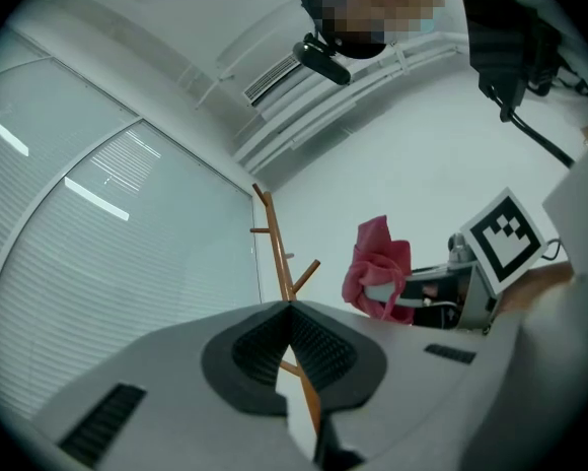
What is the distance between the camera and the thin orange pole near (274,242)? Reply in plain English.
0.419 meters or so.
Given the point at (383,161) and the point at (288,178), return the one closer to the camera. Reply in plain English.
That would be the point at (383,161).
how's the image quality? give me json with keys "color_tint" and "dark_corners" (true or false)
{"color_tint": "greenish", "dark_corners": true}
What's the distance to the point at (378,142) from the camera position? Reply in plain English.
I'd say 1.146 meters.
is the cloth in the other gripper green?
no, it's pinkish red
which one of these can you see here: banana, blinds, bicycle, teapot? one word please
blinds
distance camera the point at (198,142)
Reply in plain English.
I'd say 1.005 meters.
